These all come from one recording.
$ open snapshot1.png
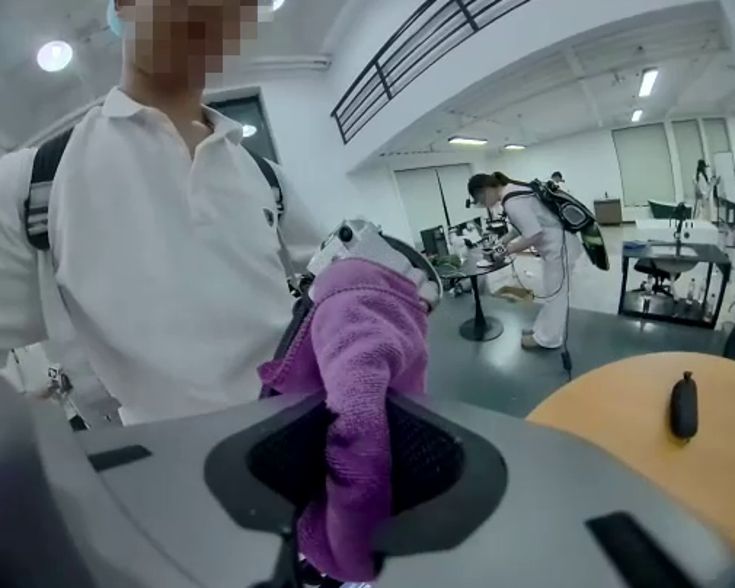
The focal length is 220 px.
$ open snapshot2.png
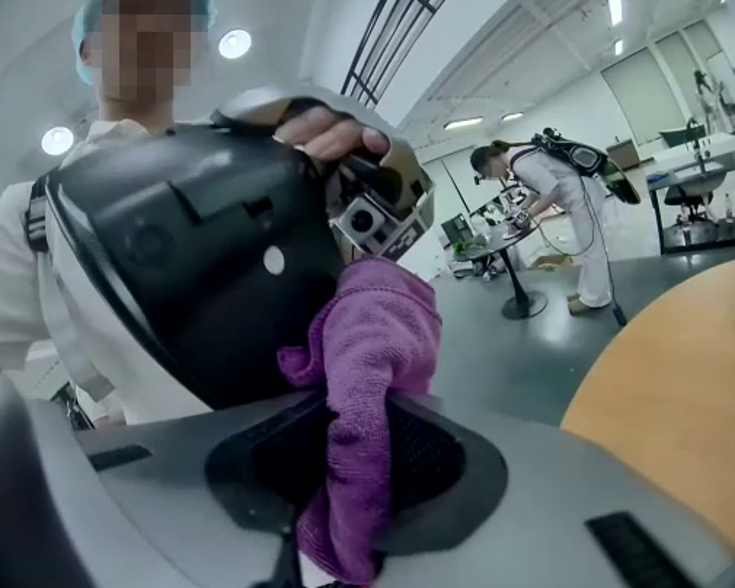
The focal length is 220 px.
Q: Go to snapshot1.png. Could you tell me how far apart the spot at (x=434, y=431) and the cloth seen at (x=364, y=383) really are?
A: approx 3.5cm
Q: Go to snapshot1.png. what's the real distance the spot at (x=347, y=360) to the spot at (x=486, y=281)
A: Roughly 327.6cm.
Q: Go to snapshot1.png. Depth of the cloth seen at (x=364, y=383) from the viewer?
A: It's roughly 9.2cm from the lens.
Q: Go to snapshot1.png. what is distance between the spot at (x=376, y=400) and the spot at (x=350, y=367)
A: 1.8cm
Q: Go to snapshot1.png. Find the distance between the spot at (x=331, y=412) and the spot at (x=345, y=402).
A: Close to 0.9cm.
